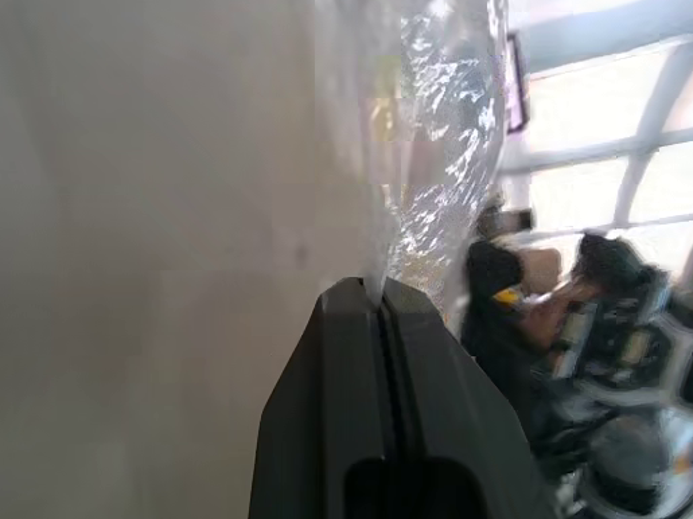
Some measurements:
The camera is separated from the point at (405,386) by 6.8 centimetres.
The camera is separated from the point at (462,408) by 6.5 centimetres.
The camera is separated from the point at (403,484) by 6.3 centimetres.
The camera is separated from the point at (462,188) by 12.4 centimetres.
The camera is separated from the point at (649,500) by 38.8 centimetres.
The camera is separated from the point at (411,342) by 7.3 centimetres.
